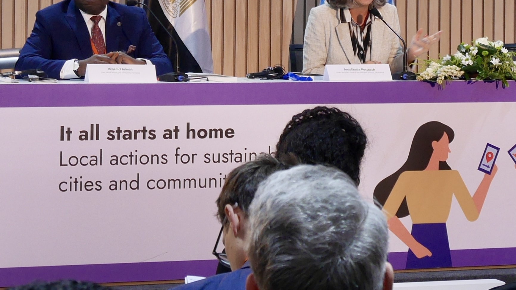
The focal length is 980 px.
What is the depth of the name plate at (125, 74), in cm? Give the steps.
Endpoints: (84, 73), (156, 73)
True span ≈ 26.2 cm
Span in the image = 156 - 84 = 72 px
Distance = focal length * true span / span in the image = 980 * 26.2 / 72 = 356.6 cm
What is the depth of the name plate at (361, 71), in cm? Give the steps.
Endpoints: (323, 72), (391, 72)
True span ≈ 25.9 cm
Span in the image = 391 - 323 = 68 px
Distance = focal length * true span / span in the image = 980 * 25.9 / 68 = 373.3 cm
